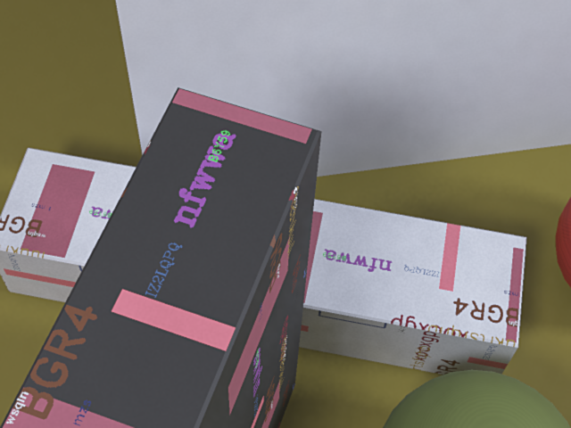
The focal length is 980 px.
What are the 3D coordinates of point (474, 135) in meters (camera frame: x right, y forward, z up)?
(0.081, 0.420, 0.034)

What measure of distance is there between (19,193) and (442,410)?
179 mm

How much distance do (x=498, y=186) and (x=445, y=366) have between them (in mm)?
94

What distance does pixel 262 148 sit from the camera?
0.748 ft

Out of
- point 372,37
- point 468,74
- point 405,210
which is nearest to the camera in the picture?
point 372,37

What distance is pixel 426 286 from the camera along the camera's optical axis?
1.175 feet

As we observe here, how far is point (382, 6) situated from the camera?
338mm

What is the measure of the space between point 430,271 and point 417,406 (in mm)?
62

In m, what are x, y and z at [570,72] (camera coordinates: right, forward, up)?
(0.115, 0.392, 0.057)

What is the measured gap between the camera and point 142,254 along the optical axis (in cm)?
21.3

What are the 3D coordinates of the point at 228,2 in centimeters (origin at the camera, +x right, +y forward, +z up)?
(-1.9, 32.4, 7.0)

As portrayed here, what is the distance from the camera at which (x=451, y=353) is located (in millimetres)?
363

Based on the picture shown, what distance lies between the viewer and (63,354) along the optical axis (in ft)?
0.66

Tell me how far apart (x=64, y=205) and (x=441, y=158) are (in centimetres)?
16.6

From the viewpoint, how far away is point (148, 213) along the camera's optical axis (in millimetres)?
218

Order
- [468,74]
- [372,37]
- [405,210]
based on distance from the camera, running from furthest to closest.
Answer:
[405,210]
[468,74]
[372,37]

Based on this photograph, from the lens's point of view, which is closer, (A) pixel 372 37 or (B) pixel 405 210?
(A) pixel 372 37

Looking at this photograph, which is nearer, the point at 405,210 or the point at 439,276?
the point at 439,276

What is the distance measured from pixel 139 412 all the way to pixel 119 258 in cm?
3.5

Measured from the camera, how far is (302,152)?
0.747 ft

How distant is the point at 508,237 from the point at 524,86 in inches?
2.63

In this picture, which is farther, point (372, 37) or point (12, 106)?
point (12, 106)

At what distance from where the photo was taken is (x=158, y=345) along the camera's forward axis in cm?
20.2
